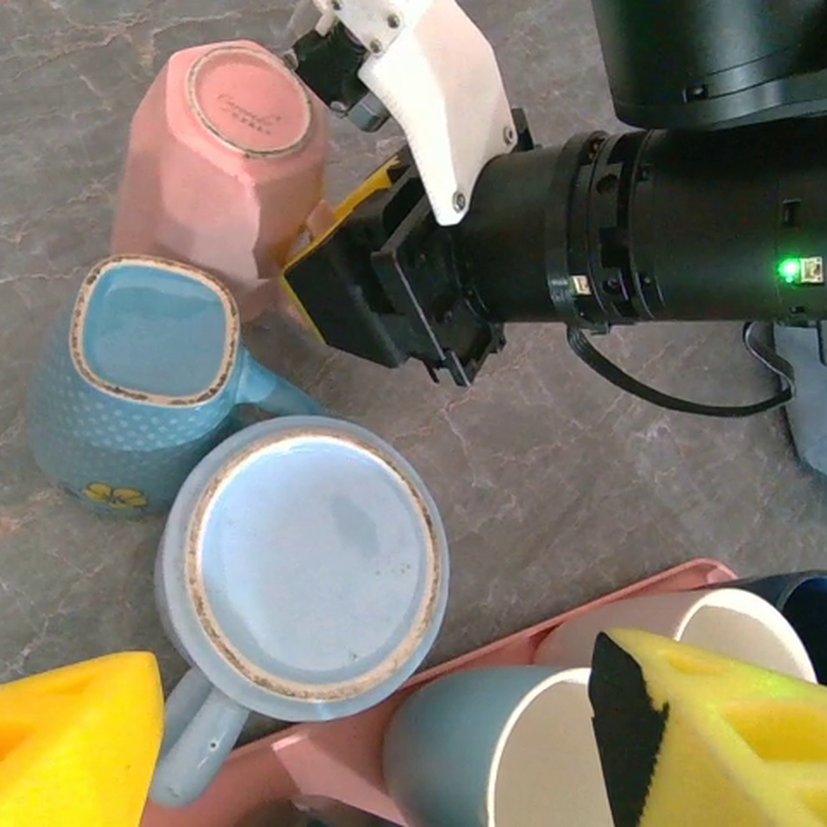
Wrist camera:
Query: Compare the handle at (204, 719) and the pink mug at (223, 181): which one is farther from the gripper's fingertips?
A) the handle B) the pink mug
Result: B
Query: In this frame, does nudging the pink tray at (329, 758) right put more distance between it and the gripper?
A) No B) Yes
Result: A
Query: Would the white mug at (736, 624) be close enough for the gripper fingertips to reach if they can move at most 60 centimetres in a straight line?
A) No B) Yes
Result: B
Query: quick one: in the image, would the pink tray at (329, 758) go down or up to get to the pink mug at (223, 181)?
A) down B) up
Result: B
